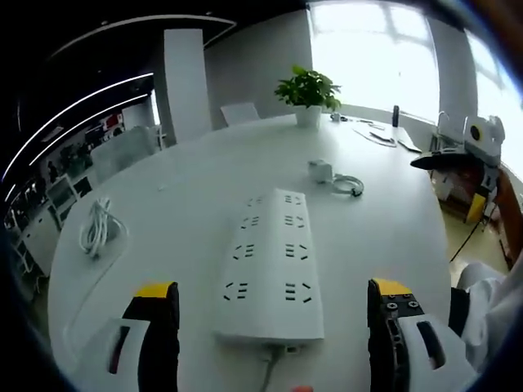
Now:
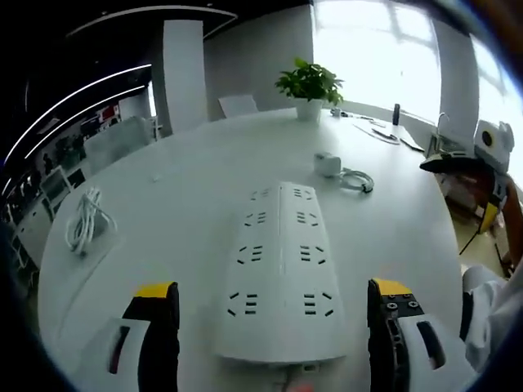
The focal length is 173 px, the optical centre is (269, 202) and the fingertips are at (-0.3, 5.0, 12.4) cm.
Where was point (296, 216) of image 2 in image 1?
[284, 219]
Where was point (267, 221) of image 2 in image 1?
[260, 224]
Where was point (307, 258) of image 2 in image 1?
[291, 254]
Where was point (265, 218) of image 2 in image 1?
[258, 221]
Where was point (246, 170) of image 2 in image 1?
[245, 178]
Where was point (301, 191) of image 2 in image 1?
[292, 197]
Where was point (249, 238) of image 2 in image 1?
[244, 238]
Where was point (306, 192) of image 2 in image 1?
[296, 198]
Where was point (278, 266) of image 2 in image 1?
[266, 261]
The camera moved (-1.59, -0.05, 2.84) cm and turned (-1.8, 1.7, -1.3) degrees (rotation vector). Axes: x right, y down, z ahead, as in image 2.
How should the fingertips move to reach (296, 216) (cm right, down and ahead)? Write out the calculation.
Match in image 1: (284, 219)
Lens distortion: small
Corrected for the turn = (284, 219) rotated by (1.8, -1.7, 1.3) degrees = (278, 214)
Shift in x = 278 − 296 = -18 px
Pixels from centre = 278 − 269 = 9 px
Depth = (focal length × move right − pixels from centre × move ahead) ÷ shift = (173 × (-1.59) − 9 × 2.84) ÷ (-18) = (-275.07 − 25.56) ÷ (-18) = -300.63 ÷ (-18) = 16.7 cm
Right of the camera = (x − centre x) × depth ÷ focal length = (296 − 269) × 16.7 ÷ 173 = 2.6 cm
Down from the camera = (y − centre y) × depth ÷ focal length = (216 − 202) × 16.7 ÷ 173 = 1.4 cm
Offset = (right, down, depth) − fingertips = (2.6, 1.4, 16.7) − (-0.3, 5.0, 12.4) = (2.9, -3.6, 4.3) cm
Is that point where the fingertips would close? no
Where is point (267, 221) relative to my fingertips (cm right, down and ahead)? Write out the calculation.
Match in image 1: (260, 224)
Lens distortion: small
Corrected for the turn = (260, 224) rotated by (1.8, -1.7, 1.3) degrees = (254, 218)
Shift in x = 254 − 267 = -13 px
Pixels from centre = 254 − 269 = -15 px
Depth = (focal length × move right − pixels from centre × move ahead) ÷ shift = (173 × (-1.59) − (-15) × 2.84) ÷ (-13) = (-275.07 − (-42.6)) ÷ (-13) = -232.47 ÷ (-13) = 17.9 cm
Right of the camera = (x − centre x) × depth ÷ focal length = (267 − 269) × 17.9 ÷ 173 = -0.2 cm
Down from the camera = (y − centre y) × depth ÷ focal length = (221 − 202) × 17.9 ÷ 173 = 2.0 cm
Offset = (right, down, depth) − fingertips = (-0.2, 2.0, 17.9) − (-0.3, 5.0, 12.4) = (0.1, -3.0, 5.5) cm
Is that point where the fingertips would close? no
